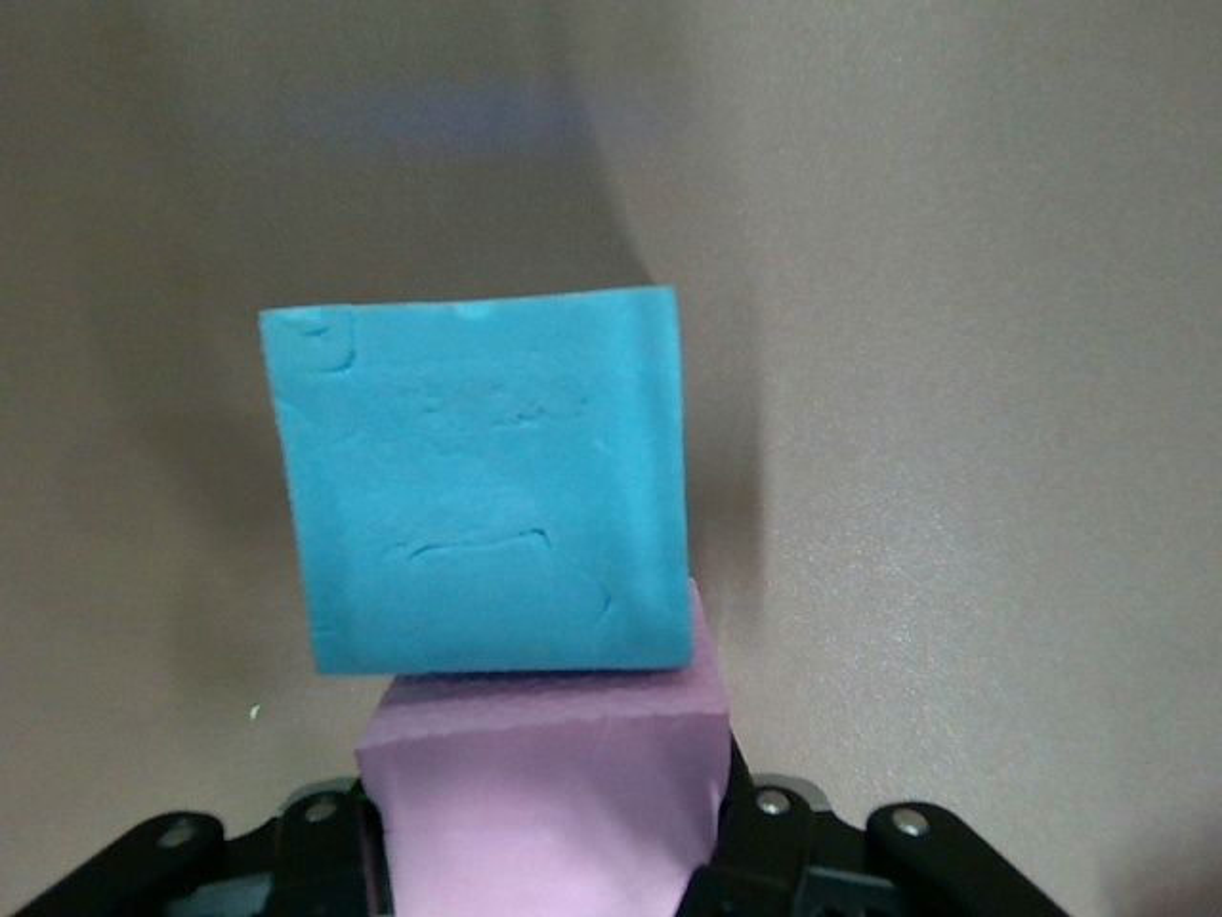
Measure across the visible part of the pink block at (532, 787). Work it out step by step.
Physical size ≈ 5.7 cm
Edge pixels: (384, 825), (728, 739)
Size in the image = √((728 - 384)² + (825 - 739)²) = 355 px
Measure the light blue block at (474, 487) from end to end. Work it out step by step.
Physical size ≈ 6.0 cm
Edge pixels: (291, 498), (682, 476)
Size in the image = √((682 - 291)² + (498 - 476)²) = 392 px
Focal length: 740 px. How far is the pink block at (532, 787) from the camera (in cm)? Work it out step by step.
Depth = focal length · physical size / size in the image = 740 · 5.7 / 355 = 11.9 cm
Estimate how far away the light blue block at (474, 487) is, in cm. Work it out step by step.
Depth = focal length · physical size / size in the image = 740 · 6.0 / 392 = 11.3 cm
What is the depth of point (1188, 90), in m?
0.145
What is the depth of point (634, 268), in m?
0.159
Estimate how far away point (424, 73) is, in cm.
15.5
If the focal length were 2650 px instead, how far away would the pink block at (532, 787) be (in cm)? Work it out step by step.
Depth = focal length · physical size / size in the image = 2650 · 5.7 / 355 = 42.5 cm
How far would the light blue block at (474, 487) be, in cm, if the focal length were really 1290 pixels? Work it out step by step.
Depth = focal length · physical size / size in the image = 1290 · 6.0 / 392 = 19.7 cm
